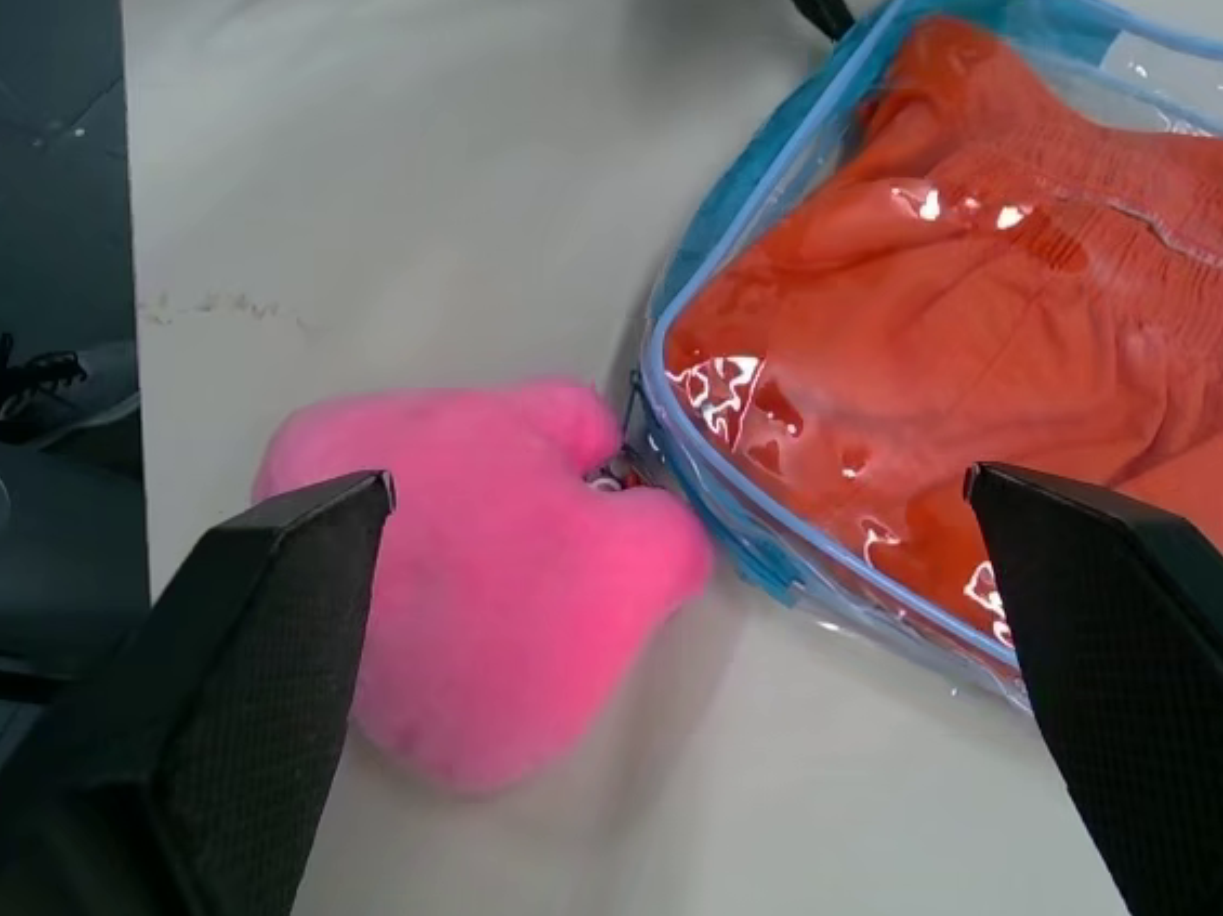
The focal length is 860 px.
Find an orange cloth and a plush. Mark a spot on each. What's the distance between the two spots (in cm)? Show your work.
Orange cloth: pixel (1022, 282), depth ~ 24.3 cm
Plush: pixel (527, 583), depth ~ 17.0 cm
Offset across the image ~ 15.0 cm
Depth offset = 24.3 - 17.0 = 7.3 cm
Straight-line distance = sqrt(offset across the image**2 + depth offset**2) = sqrt(15.0**2 + 7.3**2) = 16.7 cm
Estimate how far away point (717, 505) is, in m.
0.209
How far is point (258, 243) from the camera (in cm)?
27.3
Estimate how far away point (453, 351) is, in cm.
25.8
